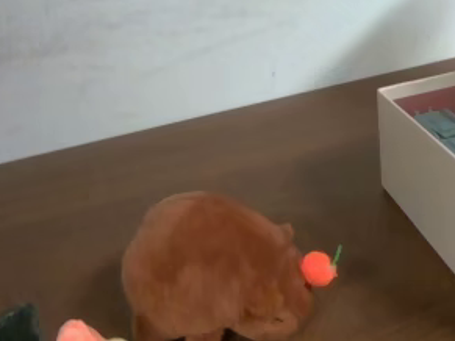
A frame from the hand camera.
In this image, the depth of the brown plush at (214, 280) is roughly 28 centimetres.
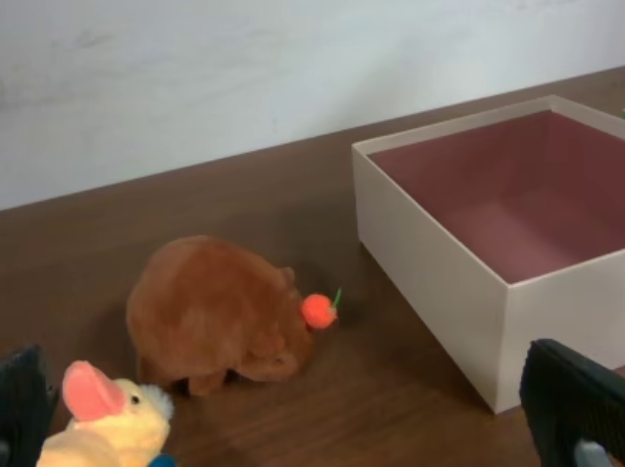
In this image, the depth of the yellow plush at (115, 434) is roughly 24 centimetres.
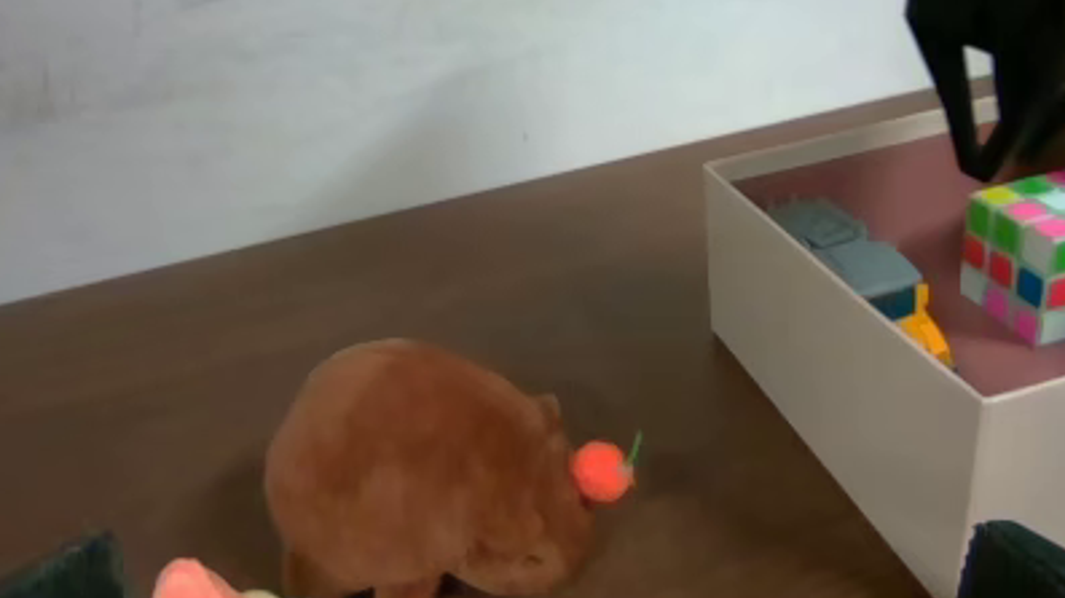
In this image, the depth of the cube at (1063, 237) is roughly 38 centimetres.
